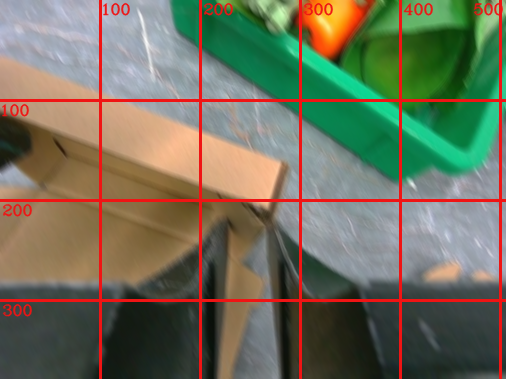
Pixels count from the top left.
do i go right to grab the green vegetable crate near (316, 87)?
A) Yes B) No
A) Yes
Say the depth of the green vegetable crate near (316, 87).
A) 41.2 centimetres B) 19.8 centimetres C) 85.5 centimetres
B) 19.8 centimetres
